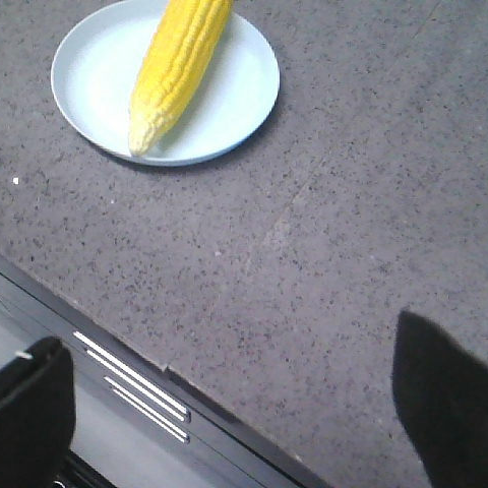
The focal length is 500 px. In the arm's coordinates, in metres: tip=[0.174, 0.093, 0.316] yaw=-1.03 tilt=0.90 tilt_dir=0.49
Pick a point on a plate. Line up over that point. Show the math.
Plate: pixel (99, 58)
Spot straight below the gripper: (217, 468)
Gap right in the picture: about -0.103 m
Gap up in the picture: about 0.317 m
Picture right, in the arm's axes = (cos(yaw), sin(yaw)) = (cos(-1.03), sin(-1.03)) = (0.515, -0.857)
Picture up, in the arm's axes = (-sin(yaw), cos(yaw)) = (0.857, 0.515)
Move = gap right * picture right + gap up * picture up = -0.103 * (0.515, -0.857) + 0.317 * (0.857, 0.515) = (0.219, 0.252) m
Target = tip + move = (0.174, 0.093) + (0.219, 0.252) = (0.393, 0.345) m
Length of the move = sqrt(0.219^2 + 0.252^2) = 0.334 m
Lined up before moving (within 0.02 m)? 0.334 >= 0.02, so no
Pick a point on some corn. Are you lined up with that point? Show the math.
Corn: pixel (191, 27)
Spot straight below the gripper: (217, 468)
Gap right in the picture: about -0.023 m
Gap up in the picture: about 0.301 m
Picture right, in the arm's axes = (cos(yaw), sin(yaw)) = (cos(-1.03), sin(-1.03)) = (0.515, -0.857)
Picture up, in the arm's axes = (-sin(yaw), cos(yaw)) = (0.857, 0.515)
Move = gap right * picture right + gap up * picture up = -0.023 * (0.515, -0.857) + 0.301 * (0.857, 0.515) = (0.246, 0.175) m
Target = tip + move = (0.174, 0.093) + (0.246, 0.175) = (0.420, 0.268) m
Length of the move = sqrt(0.246^2 + 0.175^2) = 0.302 m
Lined up (within 0.02 m)? 0.302 >= 0.02, so no
